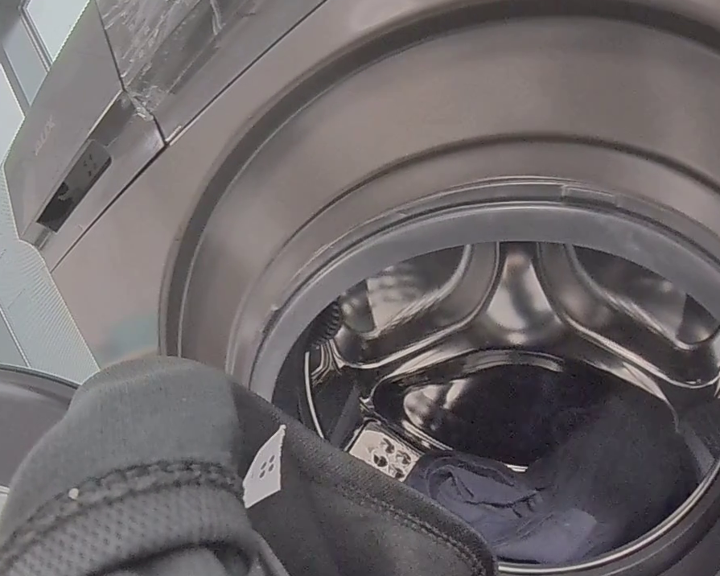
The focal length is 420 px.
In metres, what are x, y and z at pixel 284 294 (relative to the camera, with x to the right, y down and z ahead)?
(-0.040, 0.004, 0.222)

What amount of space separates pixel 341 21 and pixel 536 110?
8.2cm

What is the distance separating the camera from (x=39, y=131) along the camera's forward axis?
0.241m

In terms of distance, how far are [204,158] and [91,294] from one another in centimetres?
17.3

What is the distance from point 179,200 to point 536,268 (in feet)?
1.184

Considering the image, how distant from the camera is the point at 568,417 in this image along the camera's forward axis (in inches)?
19.15

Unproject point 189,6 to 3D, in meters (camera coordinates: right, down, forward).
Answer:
(-0.070, -0.136, 0.165)

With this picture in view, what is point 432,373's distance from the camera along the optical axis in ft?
1.802

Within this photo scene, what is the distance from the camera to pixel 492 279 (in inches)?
18.16

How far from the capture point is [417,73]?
0.163 m

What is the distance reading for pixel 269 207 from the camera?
0.689 feet

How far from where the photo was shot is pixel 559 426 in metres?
0.492

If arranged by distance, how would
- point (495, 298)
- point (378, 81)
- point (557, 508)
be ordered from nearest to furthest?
point (378, 81), point (557, 508), point (495, 298)

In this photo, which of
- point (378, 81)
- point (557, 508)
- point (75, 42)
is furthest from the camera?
point (557, 508)

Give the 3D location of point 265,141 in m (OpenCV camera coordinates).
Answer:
(-0.042, -0.071, 0.193)

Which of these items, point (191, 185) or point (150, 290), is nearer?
point (191, 185)

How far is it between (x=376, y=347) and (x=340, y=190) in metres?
0.395

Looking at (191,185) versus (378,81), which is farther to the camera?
(191,185)

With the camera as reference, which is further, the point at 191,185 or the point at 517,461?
the point at 517,461

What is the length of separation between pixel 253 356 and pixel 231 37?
17.5 centimetres

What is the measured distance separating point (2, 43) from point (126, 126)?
1.596 metres

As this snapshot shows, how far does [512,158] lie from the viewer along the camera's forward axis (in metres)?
0.166

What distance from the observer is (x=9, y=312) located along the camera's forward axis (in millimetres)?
1831
